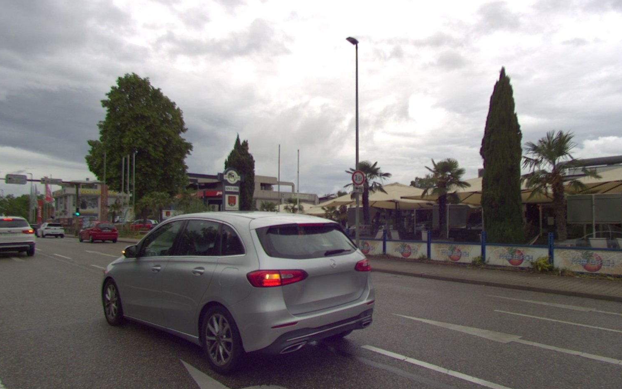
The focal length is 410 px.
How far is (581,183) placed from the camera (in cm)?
1226

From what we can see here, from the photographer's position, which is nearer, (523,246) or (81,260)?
(523,246)

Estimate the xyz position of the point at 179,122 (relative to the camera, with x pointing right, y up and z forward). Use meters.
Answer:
(-15.80, 8.39, 51.33)

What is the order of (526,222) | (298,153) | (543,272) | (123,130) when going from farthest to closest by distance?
(123,130), (298,153), (526,222), (543,272)

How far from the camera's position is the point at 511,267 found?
12.1 meters

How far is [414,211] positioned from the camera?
33.3 meters

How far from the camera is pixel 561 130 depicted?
39.7ft

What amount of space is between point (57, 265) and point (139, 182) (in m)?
35.1

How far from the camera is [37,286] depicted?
957 centimetres

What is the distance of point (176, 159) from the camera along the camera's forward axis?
49.7m

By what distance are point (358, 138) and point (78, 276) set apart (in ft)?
34.9

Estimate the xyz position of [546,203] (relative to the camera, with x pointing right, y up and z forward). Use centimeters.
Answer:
(1294, -47, 2200)

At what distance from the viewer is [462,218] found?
631 inches

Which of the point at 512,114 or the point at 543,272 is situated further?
the point at 512,114

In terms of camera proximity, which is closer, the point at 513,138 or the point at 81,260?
the point at 513,138

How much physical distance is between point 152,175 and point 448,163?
41.0 meters

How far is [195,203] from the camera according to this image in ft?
97.3

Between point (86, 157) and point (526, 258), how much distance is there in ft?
165

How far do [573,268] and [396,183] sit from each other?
13.8 meters

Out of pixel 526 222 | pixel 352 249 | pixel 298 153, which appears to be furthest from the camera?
pixel 298 153

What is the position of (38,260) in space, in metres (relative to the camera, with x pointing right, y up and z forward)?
(-10.32, -2.43, 16.25)

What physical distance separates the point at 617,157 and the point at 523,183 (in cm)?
2202

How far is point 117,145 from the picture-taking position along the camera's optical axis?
4755 centimetres
